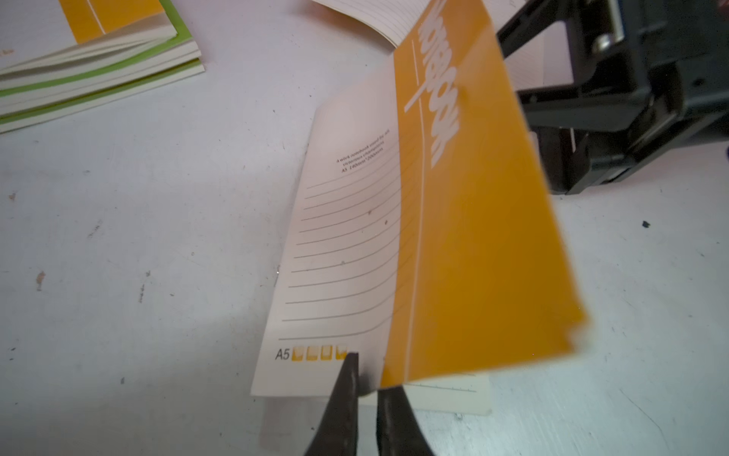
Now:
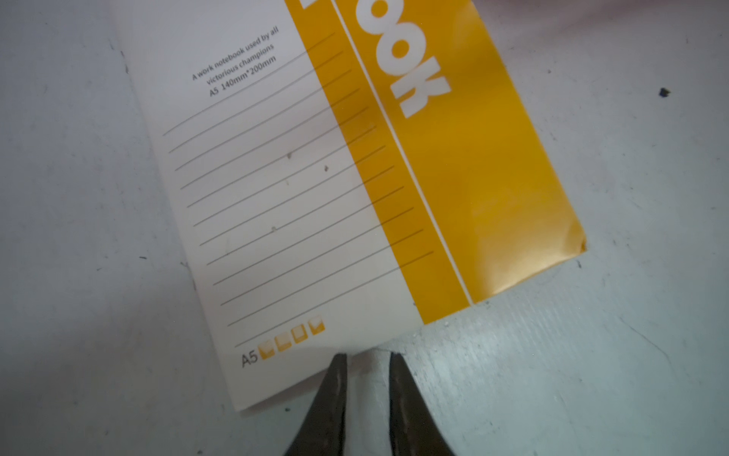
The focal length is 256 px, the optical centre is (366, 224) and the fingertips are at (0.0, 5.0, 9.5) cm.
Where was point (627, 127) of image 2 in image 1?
[619, 245]
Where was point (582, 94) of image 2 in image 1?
[585, 217]
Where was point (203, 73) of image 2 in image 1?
[343, 159]
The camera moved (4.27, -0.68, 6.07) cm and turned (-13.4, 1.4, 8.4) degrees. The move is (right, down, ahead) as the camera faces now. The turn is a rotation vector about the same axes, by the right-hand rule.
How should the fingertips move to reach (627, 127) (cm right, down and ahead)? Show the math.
Match in image 1: (619, 245)
Lens distortion: small, but non-square pixels can throw off triangulation
Depth ≈ 14.8 cm
Right of the camera ≈ 15.2 cm
Down from the camera ≈ -5.3 cm
Offset = (right, down, depth) - fingertips = (15.2, -5.3, 14.8) - (0.0, 5.0, 9.5) = (15.2, -10.3, 5.3) cm
Would the fingertips close on that exact spot? no
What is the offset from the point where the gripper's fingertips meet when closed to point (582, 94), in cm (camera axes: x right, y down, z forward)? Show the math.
Match in image 1: (585, 217)
Lens distortion: small, but non-square pixels can throw off triangulation
Depth ≈ 15.0 cm
Right of the camera ≈ 12.7 cm
Down from the camera ≈ -7.2 cm
Offset = (right, down, depth) - fingertips = (12.7, -7.2, 15.0) - (0.0, 5.0, 9.5) = (12.7, -12.2, 5.5) cm
Would the fingertips close on that exact spot? no
